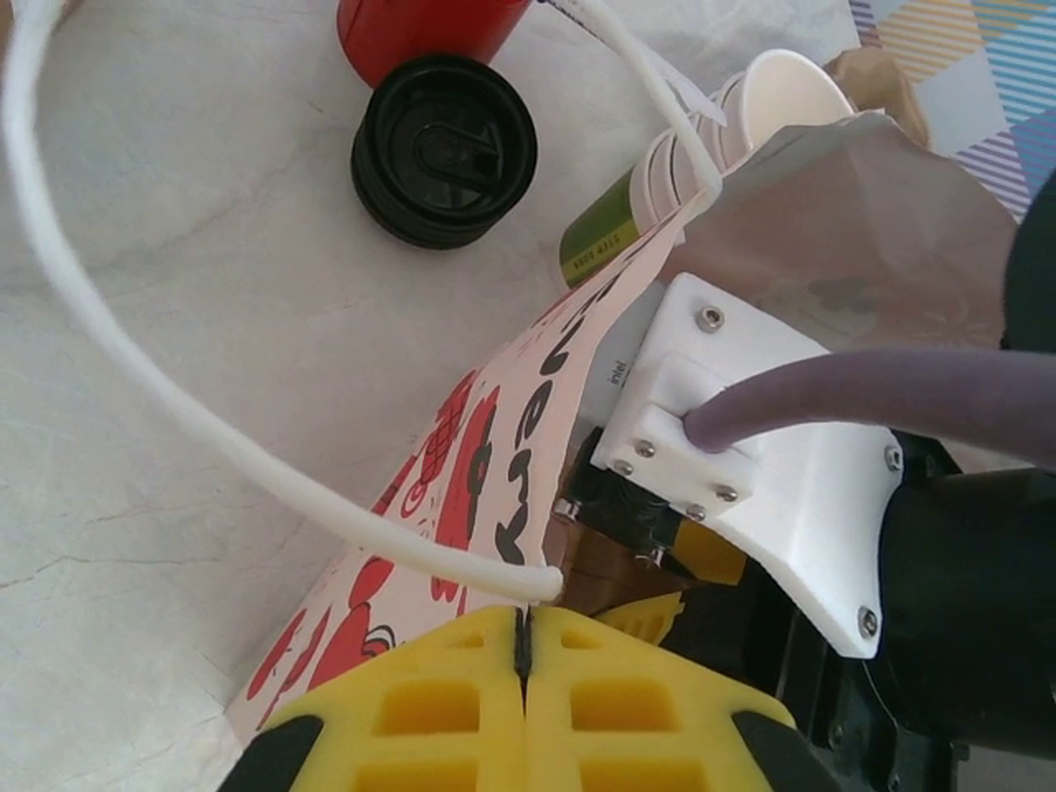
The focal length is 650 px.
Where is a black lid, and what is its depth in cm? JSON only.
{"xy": [441, 149], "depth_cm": 34.5}
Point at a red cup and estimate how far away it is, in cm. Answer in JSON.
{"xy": [421, 25], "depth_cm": 32.7}
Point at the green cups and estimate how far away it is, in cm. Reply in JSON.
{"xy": [608, 235], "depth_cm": 35.4}
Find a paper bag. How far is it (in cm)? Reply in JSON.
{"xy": [495, 479], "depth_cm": 13.9}
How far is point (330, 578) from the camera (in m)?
0.296
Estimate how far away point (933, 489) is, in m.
0.134
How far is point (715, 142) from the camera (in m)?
0.280
